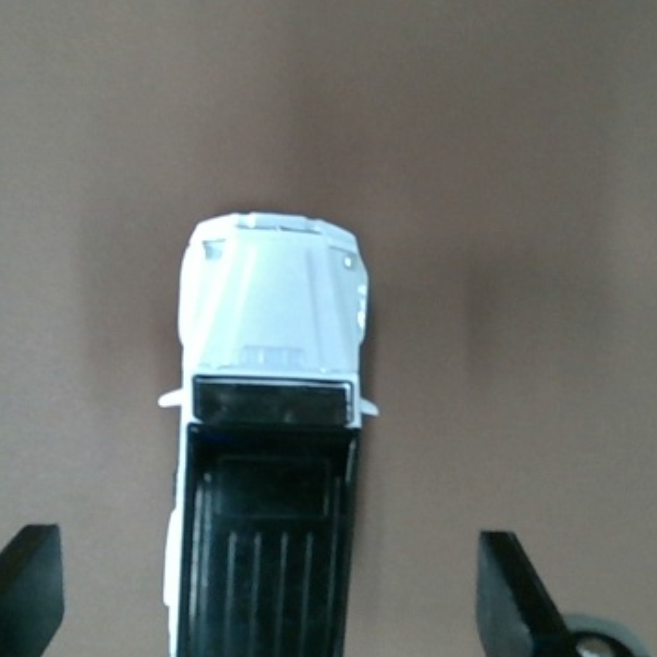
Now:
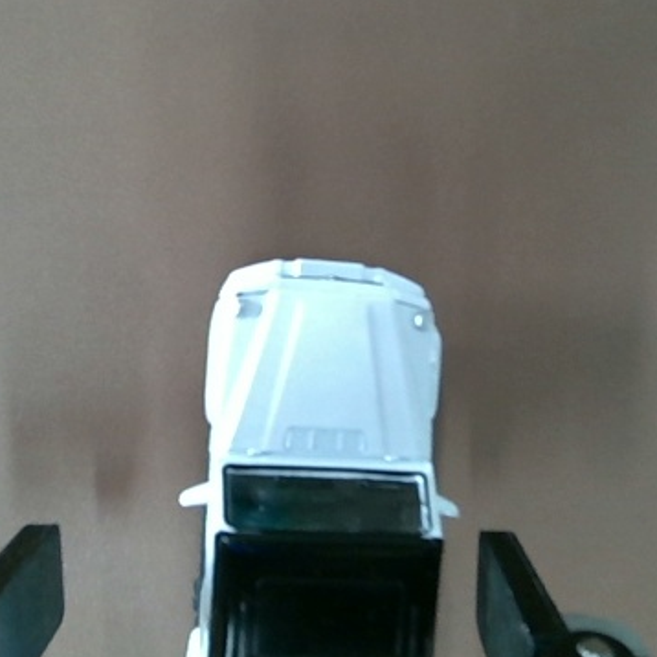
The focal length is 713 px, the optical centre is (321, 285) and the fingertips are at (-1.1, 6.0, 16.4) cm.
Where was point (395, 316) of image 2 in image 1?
[329, 258]
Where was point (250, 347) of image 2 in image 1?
[213, 284]
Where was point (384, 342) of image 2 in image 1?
[320, 279]
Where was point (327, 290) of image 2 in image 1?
[275, 238]
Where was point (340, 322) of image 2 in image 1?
[285, 263]
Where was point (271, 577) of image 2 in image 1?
[228, 456]
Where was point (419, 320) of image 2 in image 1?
[348, 261]
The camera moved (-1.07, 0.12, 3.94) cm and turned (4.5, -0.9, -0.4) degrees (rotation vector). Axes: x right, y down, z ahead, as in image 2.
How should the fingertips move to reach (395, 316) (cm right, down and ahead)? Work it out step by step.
Match in image 1: (329, 258)
Lens distortion: small
Without the rotation = (329, 258) rotated by (-4.5, 0.9, 0.4) degrees = (340, 314)
Parallax in x = 340 − 395 = -55 px
Pixels from centre = 340 − 321 = 19 px
Depth = (focal length × move right − pixels from centre × move ahead) ÷ parallax = (713 × (-1.07) − 19 × 3.94) ÷ (-55) = (-762.91 − 74.86) ÷ (-55) = -837.77 ÷ (-55) = 15.2 cm
Right of the camera = (x − centre x) × depth ÷ focal length = (395 − 321) × 15.2 ÷ 713 = 1.6 cm
Down from the camera = (y − centre y) × depth ÷ focal length = (316 − 285) × 15.2 ÷ 713 = 0.7 cm
Offset = (right, down, depth) − fingertips = (1.6, 0.7, 15.2) − (-1.1, 6.0, 16.4) = (2.7, -5.3, -1.2) cm
Would closing now pinch that exact spot? no
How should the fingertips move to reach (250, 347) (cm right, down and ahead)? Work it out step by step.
Match in image 1: (213, 284)
Lens distortion: small
Without the rotation = (213, 284) rotated by (-4.5, 0.9, 0.4) degrees = (224, 339)
Parallax in x = 224 − 250 = -26 px
Pixels from centre = 224 − 321 = -97 px
Depth = (focal length × move right − pixels from centre × move ahead) ÷ parallax = (713 × (-1.07) − (-97) × 3.94) ÷ (-26) = (-762.91 − (-382.18)) ÷ (-26) = -380.73 ÷ (-26) = 14.6 cm
Right of the camera = (x − centre x) × depth ÷ focal length = (250 − 321) × 14.6 ÷ 713 = -1.5 cm
Down from the camera = (y − centre y) × depth ÷ focal length = (347 − 285) × 14.6 ÷ 713 = 1.3 cm
Offset = (right, down, depth) − fingertips = (-1.5, 1.3, 14.6) − (-1.1, 6.0, 16.4) = (-0.4, -4.7, -1.8) cm
Would closing now pinch that exact spot? no
